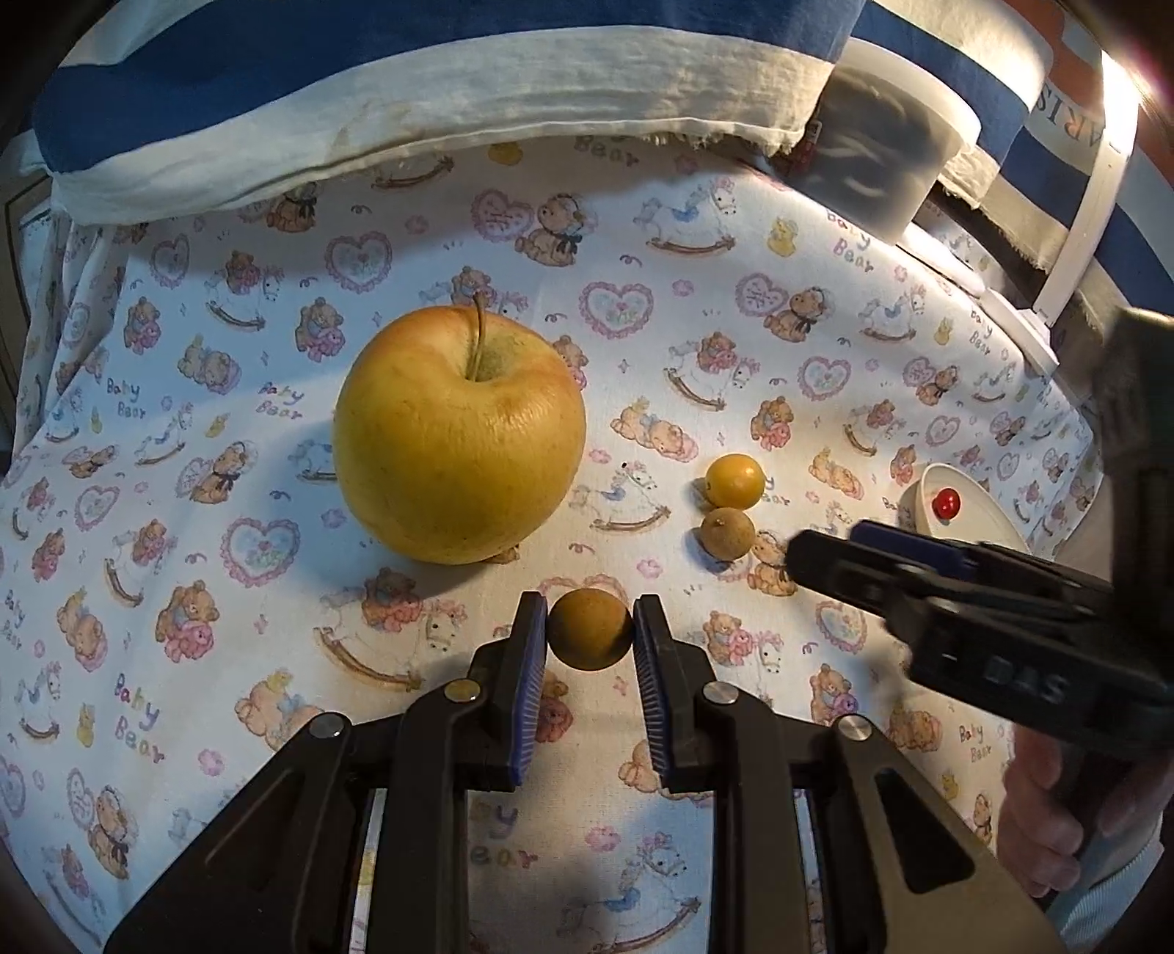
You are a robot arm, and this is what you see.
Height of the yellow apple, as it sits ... 74 mm.
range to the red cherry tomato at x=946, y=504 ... 259 mm.
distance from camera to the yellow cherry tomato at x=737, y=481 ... 203 mm.
